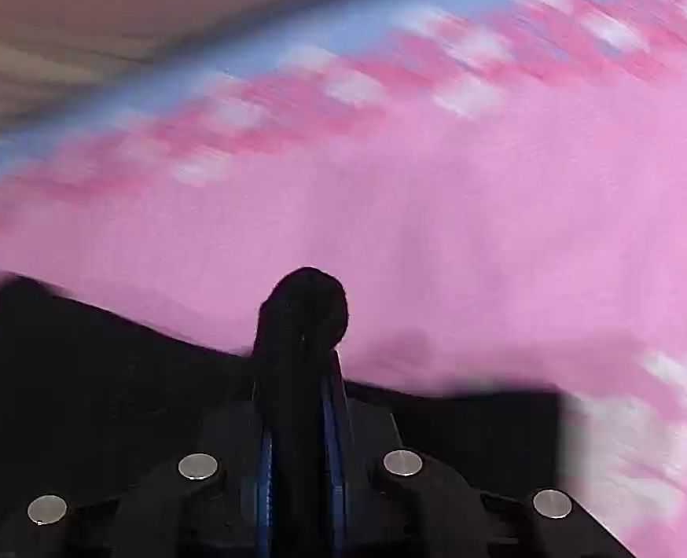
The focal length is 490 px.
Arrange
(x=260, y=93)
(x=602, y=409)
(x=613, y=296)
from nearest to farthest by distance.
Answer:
(x=602, y=409) → (x=613, y=296) → (x=260, y=93)

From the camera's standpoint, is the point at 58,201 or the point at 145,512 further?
the point at 58,201

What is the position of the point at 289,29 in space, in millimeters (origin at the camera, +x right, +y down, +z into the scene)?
(-50, -248, 438)

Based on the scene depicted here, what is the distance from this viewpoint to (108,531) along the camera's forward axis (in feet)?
0.22

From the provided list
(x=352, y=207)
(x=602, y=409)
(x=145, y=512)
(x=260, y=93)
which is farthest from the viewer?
(x=260, y=93)

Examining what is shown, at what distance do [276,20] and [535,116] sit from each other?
30.1 centimetres

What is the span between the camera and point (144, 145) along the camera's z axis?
0.42 meters

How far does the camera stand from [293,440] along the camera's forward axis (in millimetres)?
95

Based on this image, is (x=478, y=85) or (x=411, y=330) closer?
(x=411, y=330)

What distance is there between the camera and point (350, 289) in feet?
0.80

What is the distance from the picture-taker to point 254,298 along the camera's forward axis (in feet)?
0.86

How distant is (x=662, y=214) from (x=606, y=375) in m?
0.09

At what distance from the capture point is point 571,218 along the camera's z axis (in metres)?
0.22

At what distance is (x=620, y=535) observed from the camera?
5.35 inches

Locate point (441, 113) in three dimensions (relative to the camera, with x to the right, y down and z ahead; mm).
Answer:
(65, -106, 298)

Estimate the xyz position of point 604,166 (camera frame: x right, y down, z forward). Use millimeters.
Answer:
(142, -58, 230)

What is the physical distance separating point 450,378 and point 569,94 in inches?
7.82

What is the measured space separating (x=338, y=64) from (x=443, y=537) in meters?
0.38

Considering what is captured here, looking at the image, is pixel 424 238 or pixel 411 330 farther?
pixel 424 238

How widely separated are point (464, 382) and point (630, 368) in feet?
0.23

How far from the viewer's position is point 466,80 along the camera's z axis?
0.31 meters

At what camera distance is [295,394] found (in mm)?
103

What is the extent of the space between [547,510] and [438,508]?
2.0cm
